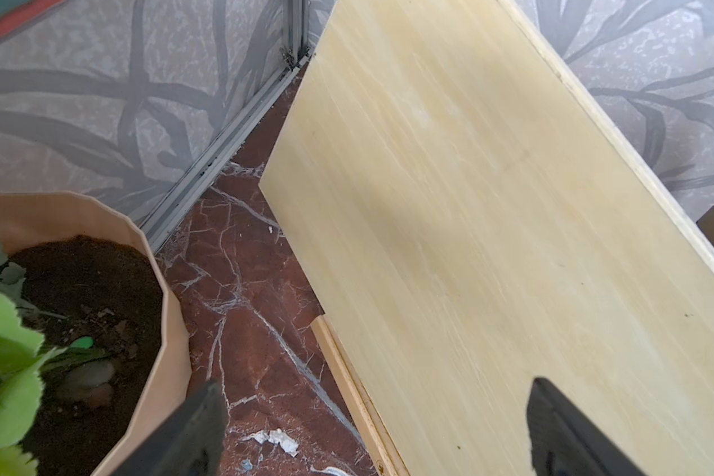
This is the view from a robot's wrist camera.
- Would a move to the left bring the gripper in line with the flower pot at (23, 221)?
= Yes
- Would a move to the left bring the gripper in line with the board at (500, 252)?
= No
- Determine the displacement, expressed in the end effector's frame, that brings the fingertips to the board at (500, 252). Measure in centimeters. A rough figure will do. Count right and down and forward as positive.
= 7, 4, 11
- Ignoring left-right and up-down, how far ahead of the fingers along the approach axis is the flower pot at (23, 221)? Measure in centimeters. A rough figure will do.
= 18
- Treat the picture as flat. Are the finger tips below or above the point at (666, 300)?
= Below
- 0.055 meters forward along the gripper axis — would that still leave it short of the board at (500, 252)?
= Yes
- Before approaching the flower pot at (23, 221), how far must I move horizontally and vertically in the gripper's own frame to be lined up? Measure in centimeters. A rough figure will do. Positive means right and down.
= -26, 6
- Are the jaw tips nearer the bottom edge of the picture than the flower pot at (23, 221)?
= Yes
